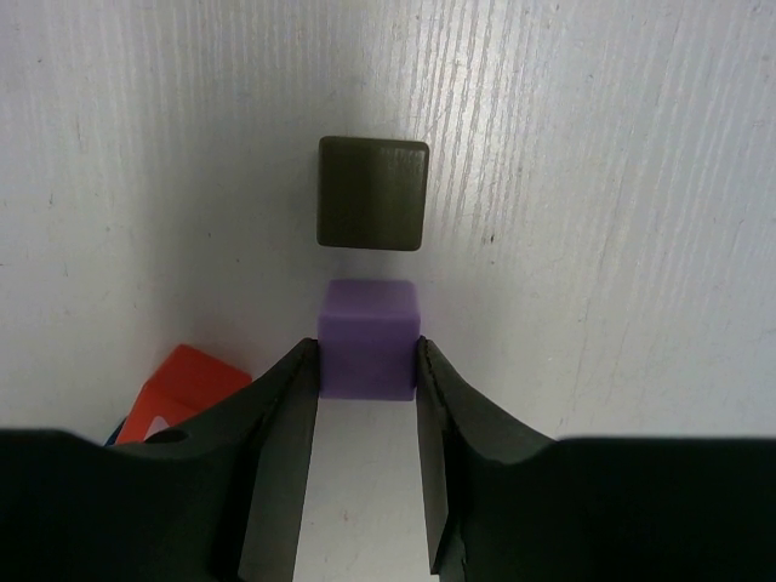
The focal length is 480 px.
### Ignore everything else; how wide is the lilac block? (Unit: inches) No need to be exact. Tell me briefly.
About 1 inch across.

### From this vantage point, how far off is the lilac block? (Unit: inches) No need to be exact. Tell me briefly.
Maybe 5 inches.

